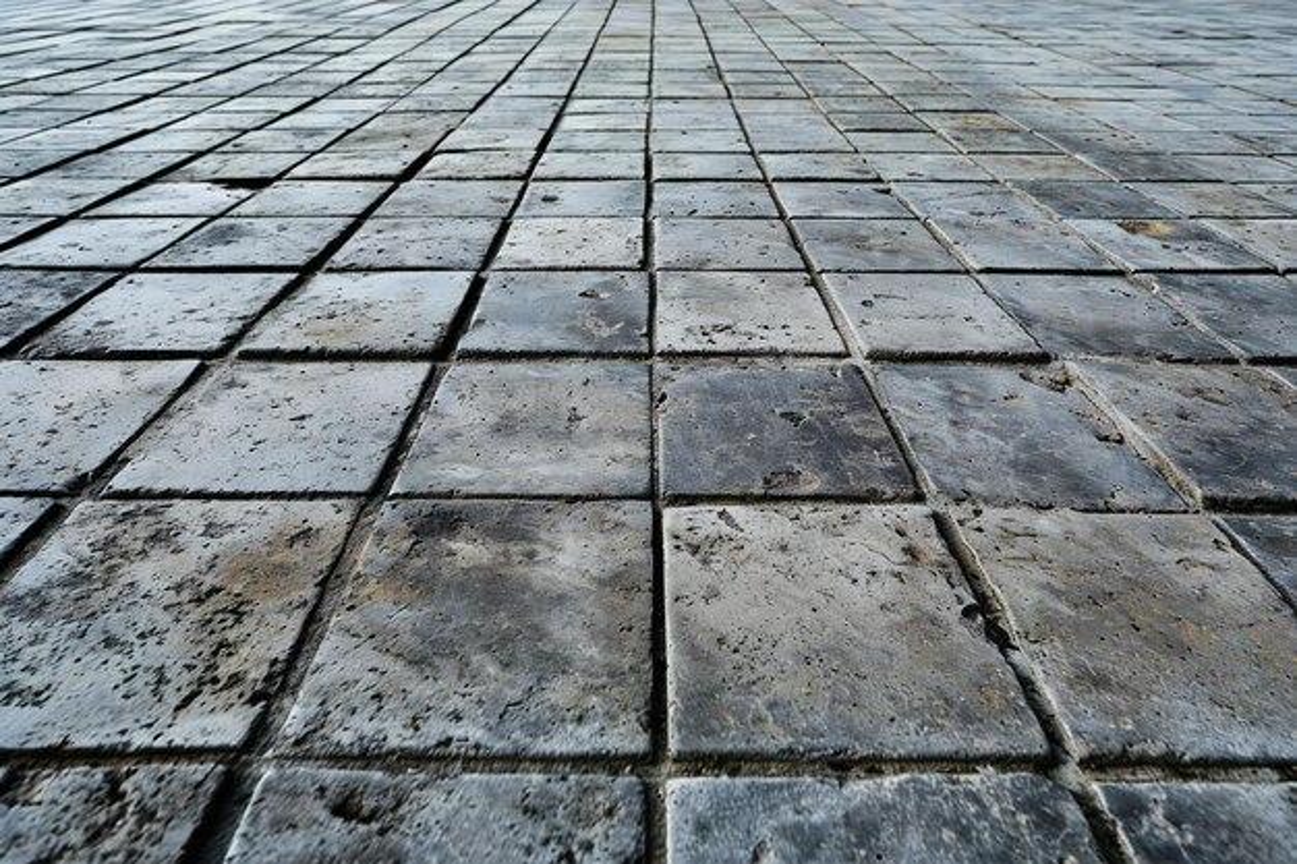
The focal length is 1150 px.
further back: point (1144, 545) or point (873, 690): point (1144, 545)
distance from camera to the square paving stone at (831, 639): 66 centimeters
point (322, 628) depth: 66 centimeters
point (775, 589) camera distance: 69 centimeters
distance from point (1144, 545) to the square paving stone at (831, 639): 23 centimeters
